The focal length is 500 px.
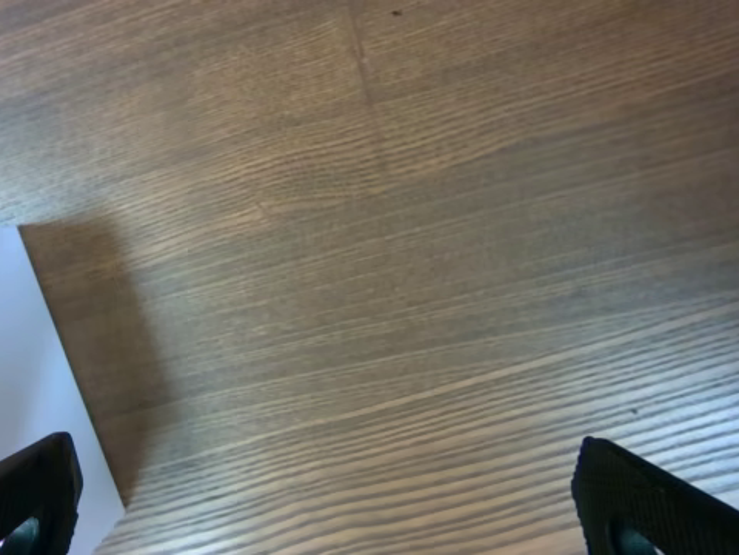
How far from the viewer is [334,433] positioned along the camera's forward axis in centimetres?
30.0

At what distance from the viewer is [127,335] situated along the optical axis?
0.955 ft

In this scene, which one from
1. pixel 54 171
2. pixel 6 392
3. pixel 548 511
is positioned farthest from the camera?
pixel 548 511

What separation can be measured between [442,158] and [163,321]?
0.189 metres

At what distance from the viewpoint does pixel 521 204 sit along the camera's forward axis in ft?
0.952

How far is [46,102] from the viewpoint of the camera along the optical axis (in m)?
0.278

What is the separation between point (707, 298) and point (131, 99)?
0.350 meters

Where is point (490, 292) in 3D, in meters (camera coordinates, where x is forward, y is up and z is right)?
(0.294, -0.008, 0.069)

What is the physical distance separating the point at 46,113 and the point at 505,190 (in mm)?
271

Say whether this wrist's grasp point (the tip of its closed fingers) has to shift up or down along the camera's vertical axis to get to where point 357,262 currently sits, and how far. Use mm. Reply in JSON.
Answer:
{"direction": "up", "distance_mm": 43}

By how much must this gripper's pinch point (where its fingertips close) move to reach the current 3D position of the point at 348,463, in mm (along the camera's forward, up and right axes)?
(207, -78, -5)

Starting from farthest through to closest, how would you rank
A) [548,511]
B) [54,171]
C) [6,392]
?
1. [548,511]
2. [54,171]
3. [6,392]

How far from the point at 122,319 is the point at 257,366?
0.087 m

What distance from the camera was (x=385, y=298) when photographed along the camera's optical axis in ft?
0.961

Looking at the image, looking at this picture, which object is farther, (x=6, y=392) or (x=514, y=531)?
(x=514, y=531)

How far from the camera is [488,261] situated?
0.960 feet

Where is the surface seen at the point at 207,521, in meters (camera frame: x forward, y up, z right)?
(0.303, -0.152, -0.101)

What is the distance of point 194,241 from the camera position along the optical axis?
28.7cm

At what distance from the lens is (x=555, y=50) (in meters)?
0.283

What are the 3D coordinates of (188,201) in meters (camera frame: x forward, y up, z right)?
(0.285, 0.045, -0.106)

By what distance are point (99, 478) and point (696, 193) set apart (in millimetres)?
381

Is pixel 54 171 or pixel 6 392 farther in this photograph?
pixel 54 171

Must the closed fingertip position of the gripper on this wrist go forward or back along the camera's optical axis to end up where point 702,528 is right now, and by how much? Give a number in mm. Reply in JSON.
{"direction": "back", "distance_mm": 27}

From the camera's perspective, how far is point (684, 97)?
11.32 inches

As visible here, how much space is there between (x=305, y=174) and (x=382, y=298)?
84mm

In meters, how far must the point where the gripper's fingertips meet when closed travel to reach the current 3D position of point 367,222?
0.205
